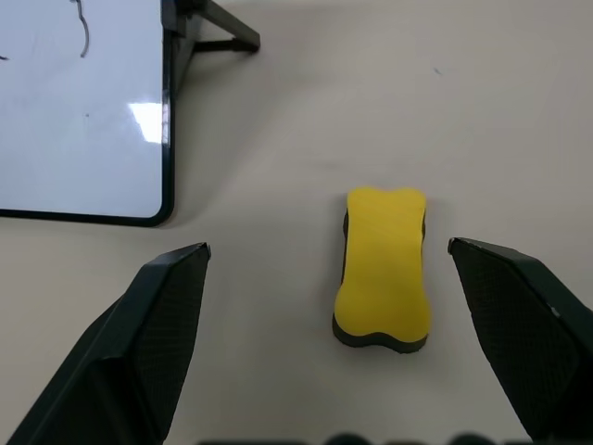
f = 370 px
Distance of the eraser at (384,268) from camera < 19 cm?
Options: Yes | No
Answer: Yes
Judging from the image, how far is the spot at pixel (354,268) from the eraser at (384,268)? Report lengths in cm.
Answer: 1.3 cm.
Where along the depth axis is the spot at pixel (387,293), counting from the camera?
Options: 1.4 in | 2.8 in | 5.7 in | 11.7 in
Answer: 5.7 in
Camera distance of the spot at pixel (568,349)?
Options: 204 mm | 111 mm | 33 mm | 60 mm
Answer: 60 mm
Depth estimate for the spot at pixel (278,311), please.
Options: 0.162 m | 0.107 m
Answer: 0.162 m
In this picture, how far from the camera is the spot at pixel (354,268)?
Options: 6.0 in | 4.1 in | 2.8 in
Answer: 6.0 in
